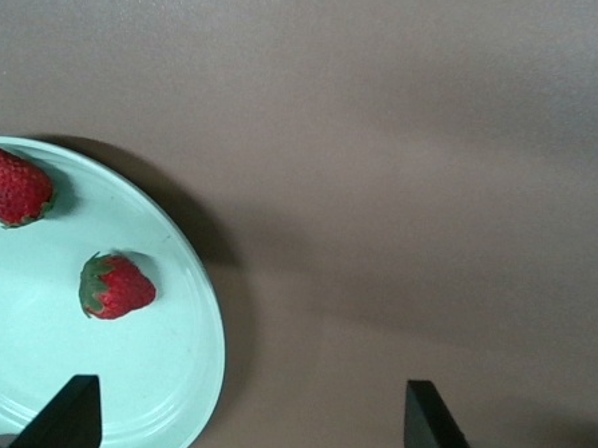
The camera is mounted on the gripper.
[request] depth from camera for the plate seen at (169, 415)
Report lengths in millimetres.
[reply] The depth is 284 millimetres.
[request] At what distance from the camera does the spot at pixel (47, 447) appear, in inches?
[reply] It's roughly 4.6 inches from the lens.
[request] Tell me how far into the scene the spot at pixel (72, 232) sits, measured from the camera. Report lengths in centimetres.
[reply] Around 26.5 centimetres.
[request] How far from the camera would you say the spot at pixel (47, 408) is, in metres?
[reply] Around 0.127 metres.
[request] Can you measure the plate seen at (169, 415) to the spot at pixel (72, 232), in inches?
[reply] The distance is about 4.4 inches.
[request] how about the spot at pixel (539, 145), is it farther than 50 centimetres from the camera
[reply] no
